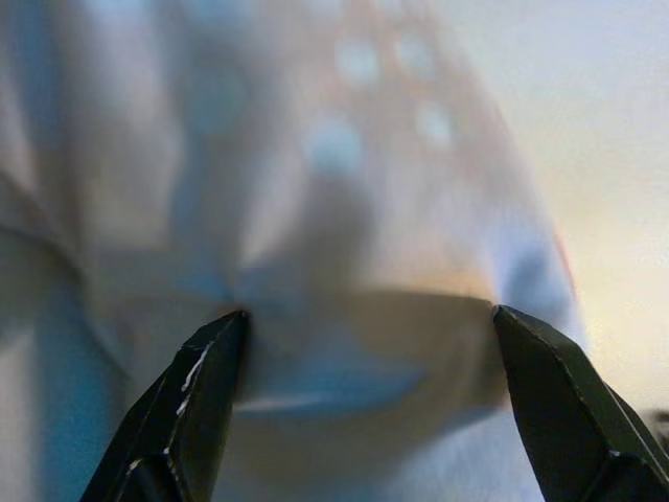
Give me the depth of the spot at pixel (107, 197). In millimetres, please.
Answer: 97 millimetres
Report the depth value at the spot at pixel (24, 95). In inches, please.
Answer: 3.6 inches
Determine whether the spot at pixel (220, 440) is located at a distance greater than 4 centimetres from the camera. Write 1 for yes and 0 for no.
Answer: 1
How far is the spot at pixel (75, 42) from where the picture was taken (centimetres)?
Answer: 9.0 centimetres
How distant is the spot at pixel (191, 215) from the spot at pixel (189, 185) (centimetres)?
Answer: 0.7 centimetres
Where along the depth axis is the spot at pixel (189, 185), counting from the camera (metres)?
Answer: 0.097 metres
